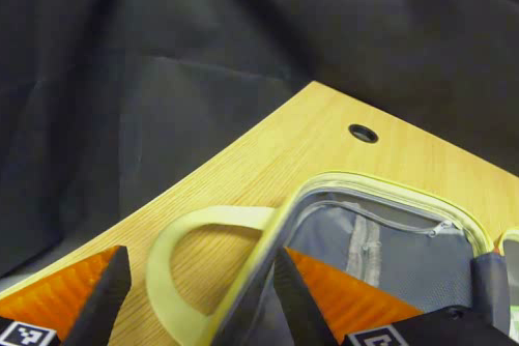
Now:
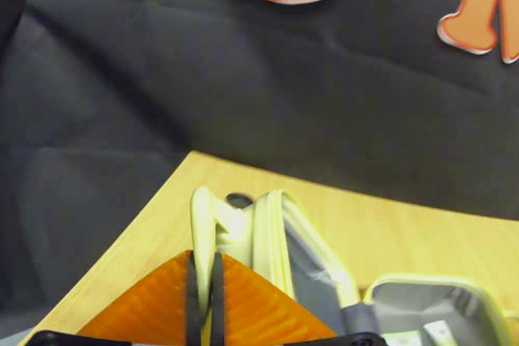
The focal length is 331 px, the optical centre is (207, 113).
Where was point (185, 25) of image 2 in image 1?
out of view
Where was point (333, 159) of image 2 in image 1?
[458, 109]
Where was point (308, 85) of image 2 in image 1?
[445, 22]
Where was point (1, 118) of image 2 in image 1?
[121, 24]
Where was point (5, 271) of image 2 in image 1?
[86, 188]
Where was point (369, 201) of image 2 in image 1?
[482, 167]
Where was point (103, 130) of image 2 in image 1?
[226, 47]
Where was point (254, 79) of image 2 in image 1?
[393, 8]
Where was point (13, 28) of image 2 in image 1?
out of view
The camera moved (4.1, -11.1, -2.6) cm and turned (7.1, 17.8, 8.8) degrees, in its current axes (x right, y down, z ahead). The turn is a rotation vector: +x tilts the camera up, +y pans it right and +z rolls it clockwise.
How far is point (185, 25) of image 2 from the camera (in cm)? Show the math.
Match in image 1: out of view, so can't triangulate
Estimated depth: about 63.4 cm
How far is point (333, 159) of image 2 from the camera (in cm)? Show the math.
Match in image 1: (458, 109)
Lens distortion: too large to triangulate
Estimated depth: about 67.8 cm
